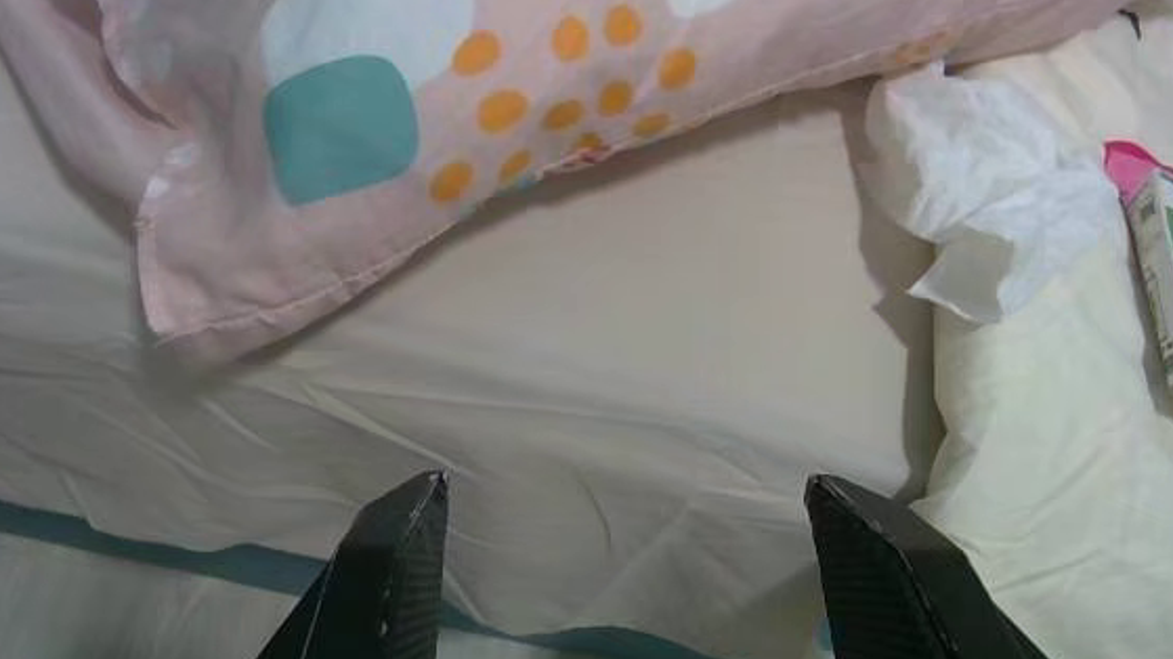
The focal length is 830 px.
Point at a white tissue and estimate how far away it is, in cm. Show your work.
Location: (976, 173)
Opposite edges: (894, 220), (1067, 145)
Size in the image = sqrt((1067 - 894)^2 + (220 - 145)^2) = 189 px
Physical size: about 9.4 cm
Depth = focal length * physical size / size in the image = 830 * 9.4 / 189 = 41.3 cm
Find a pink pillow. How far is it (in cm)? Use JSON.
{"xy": [357, 64], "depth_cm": 25.9}
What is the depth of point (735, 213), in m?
0.399
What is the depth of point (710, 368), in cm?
36.3
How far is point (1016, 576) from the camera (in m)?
0.352
